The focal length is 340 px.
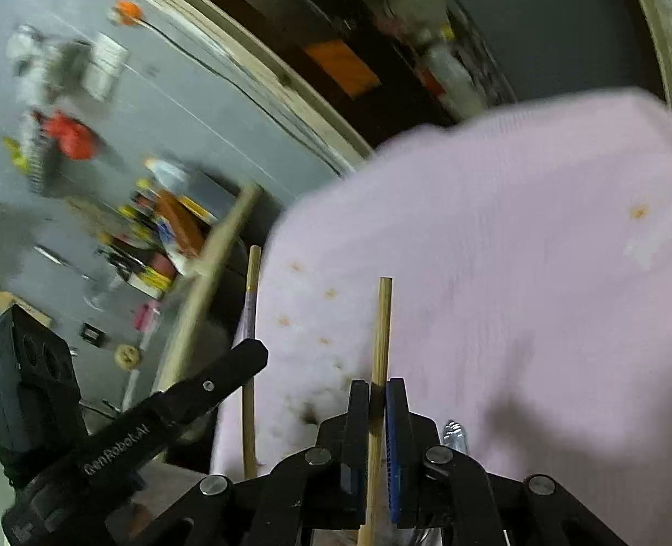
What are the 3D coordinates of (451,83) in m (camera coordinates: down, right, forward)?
(-0.797, 0.450, 1.172)

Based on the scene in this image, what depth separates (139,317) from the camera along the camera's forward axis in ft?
2.925

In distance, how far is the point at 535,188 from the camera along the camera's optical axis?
199 mm

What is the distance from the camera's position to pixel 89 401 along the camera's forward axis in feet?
2.315

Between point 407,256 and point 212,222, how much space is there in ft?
1.856

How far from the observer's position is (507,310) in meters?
0.175

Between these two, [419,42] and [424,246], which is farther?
[419,42]

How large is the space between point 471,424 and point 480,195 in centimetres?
16.3

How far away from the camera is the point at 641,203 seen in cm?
13.5

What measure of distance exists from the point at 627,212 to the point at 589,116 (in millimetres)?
98

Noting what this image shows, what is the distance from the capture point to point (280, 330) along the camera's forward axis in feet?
1.076

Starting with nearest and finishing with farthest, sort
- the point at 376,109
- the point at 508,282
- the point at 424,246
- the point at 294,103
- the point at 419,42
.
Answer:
the point at 508,282 < the point at 424,246 < the point at 294,103 < the point at 376,109 < the point at 419,42

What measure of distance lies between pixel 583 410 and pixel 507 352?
55 millimetres

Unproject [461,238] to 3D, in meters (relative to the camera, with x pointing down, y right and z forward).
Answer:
(-0.026, 0.088, 0.226)

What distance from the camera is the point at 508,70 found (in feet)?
3.534

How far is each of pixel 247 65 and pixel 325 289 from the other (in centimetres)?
46.8

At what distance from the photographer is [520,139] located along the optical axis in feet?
0.734

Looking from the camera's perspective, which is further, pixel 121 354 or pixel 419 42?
pixel 419 42

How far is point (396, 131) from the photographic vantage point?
26.62 inches

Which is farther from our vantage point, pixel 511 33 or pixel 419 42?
pixel 419 42

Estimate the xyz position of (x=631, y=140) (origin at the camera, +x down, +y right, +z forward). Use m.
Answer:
(-0.102, 0.201, 0.153)

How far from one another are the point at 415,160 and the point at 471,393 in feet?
0.734

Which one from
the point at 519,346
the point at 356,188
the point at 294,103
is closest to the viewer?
the point at 519,346
